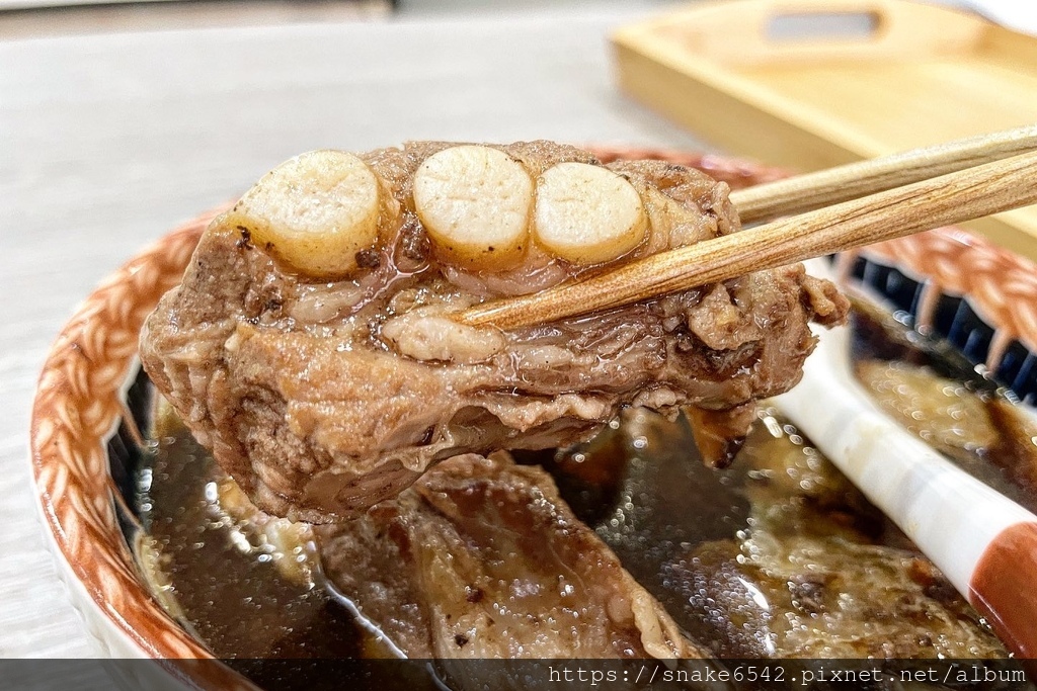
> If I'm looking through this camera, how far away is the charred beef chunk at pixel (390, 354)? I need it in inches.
3.9
